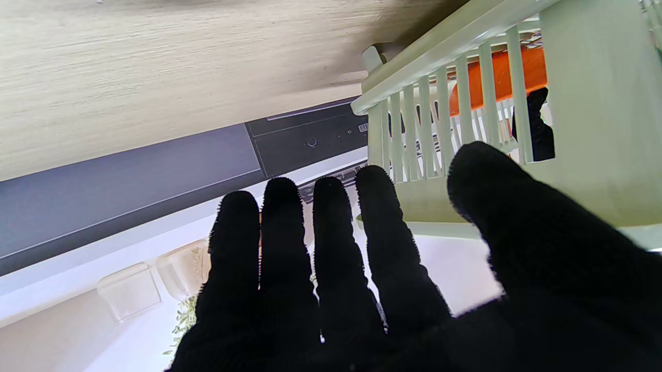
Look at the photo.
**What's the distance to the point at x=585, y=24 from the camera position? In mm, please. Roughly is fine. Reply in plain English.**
I'd say 152 mm.

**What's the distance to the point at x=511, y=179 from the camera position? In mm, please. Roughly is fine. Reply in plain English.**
I'd say 74 mm.

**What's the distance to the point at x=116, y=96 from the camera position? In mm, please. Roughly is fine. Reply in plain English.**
I'd say 239 mm.

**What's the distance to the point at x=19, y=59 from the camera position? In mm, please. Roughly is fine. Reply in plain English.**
I'd say 160 mm.

